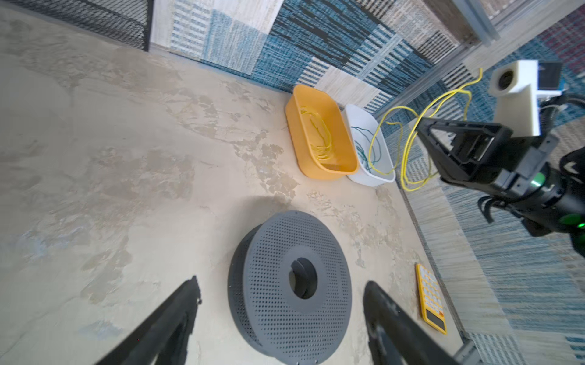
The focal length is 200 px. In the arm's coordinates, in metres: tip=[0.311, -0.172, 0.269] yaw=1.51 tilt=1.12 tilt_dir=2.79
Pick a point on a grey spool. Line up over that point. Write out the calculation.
Grey spool: at (271, 284)
Spot straight below the gripper: (184, 311)
Offset right in the image ≈ 0.094 m
Offset up in the image ≈ 0.028 m
Image right, in the arm's axes = (cos(yaw), sin(yaw)) = (cos(1.51), sin(1.51)) = (0.061, 0.998)
Image up, in the arm's axes = (-sin(yaw), cos(yaw)) = (-0.998, 0.061)
Move = offset right * image right + offset up * image up = 0.094 * (0.061, 0.998) + 0.028 * (-0.998, 0.061) = (-0.022, 0.096) m
Goal = tip + move = (0.311, -0.172) + (-0.022, 0.096) = (0.289, -0.076) m
Distance to move = sqrt((-0.022)^2 + 0.096^2) = 0.098 m
Lined up before moving (within 0.02 m)? 0.098 >= 0.02, so no
